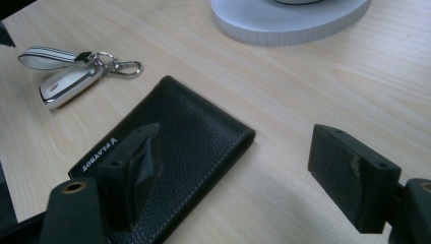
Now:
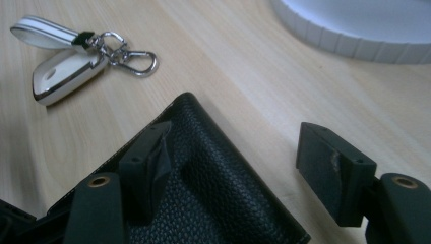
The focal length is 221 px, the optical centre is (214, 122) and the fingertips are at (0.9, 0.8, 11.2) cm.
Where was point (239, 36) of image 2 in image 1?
[199, 44]
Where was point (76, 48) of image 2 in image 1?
[78, 63]
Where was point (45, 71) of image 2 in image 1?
[48, 86]
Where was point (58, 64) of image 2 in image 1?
[60, 79]
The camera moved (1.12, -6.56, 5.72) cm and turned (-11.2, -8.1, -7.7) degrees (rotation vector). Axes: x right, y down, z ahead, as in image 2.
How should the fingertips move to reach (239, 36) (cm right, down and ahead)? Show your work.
Same point in image 1: (199, 44)
Lens distortion: small
With the camera's turn undone = (199, 44) rotated by (11.2, 8.1, 7.7) degrees = (245, -9)
Shift in y = -9 - 36 = -45 px
Pixels from centre = -9 - 122 = -131 px
Depth = (focal length × move down - pixels from centre × move ahead) / shift = (221 × (-6.56) - (-131) × 5.72) / (-45) = (-1449.76 - (-749.32)) / (-45) = -700.44 / (-45) = 15.6 cm
Right of the camera = (x - centre x) × depth / focal length = (239 - 214) × 15.6 / 221 = 1.8 cm
Down from the camera = (y - centre y) × depth / focal length = (36 - 122) × 15.6 / 221 = -6.1 cm
Offset = (right, down, depth) - fingertips = (1.8, -6.1, 15.6) - (0.9, 0.8, 11.2) = (0.9, -6.9, 4.4) cm
Is that point where the fingertips would close? no
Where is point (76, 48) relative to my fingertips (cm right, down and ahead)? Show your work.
Same point in image 1: (78, 63)
Lens distortion: small
With the camera's turn undone = (78, 63) rotated by (11.2, 8.1, 7.7) degrees = (121, 4)
Shift in x = 121 - 76 = 45 px
Pixels from centre = 121 - 214 = -93 px
Depth = (focal length × move right - pixels from centre × move ahead) / shift = (221 × 1.12 - (-93) × 5.72) / 45 = (247.52 - (-531.96)) / 45 = 779.48 / 45 = 17.3 cm
Right of the camera = (x - centre x) × depth / focal length = (76 - 214) × 17.3 / 221 = -10.8 cm
Down from the camera = (y - centre y) × depth / focal length = (48 - 122) × 17.3 / 221 = -5.8 cm
Offset = (right, down, depth) - fingertips = (-10.8, -5.8, 17.3) - (0.9, 0.8, 11.2) = (-11.7, -6.6, 6.1) cm
Is that point where the fingertips would close? no
